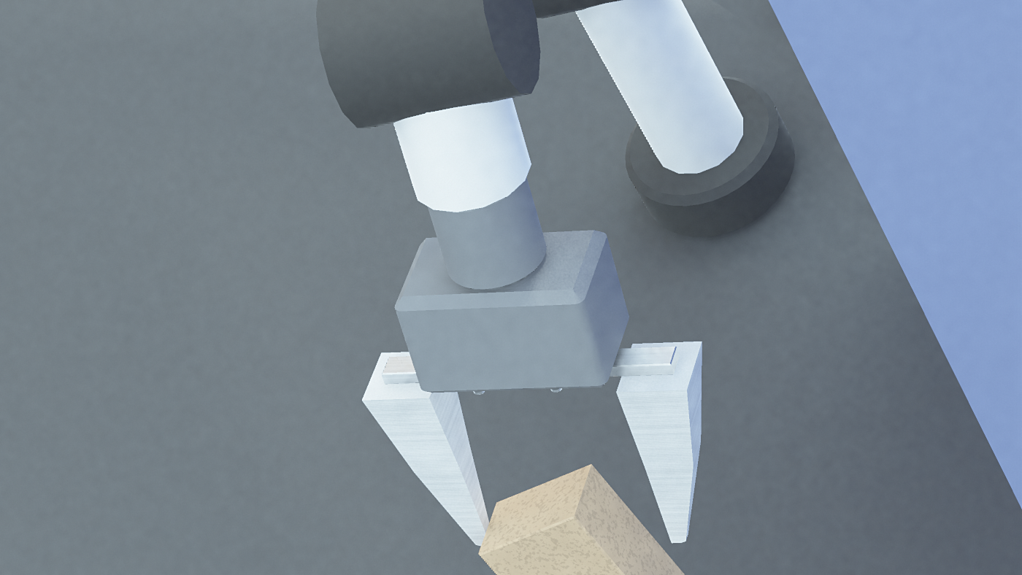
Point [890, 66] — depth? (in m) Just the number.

1.24

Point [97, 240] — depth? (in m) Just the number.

2.10

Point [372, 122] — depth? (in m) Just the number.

1.47

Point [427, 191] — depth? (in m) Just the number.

1.49

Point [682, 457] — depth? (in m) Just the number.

1.57

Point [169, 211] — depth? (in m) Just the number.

2.09

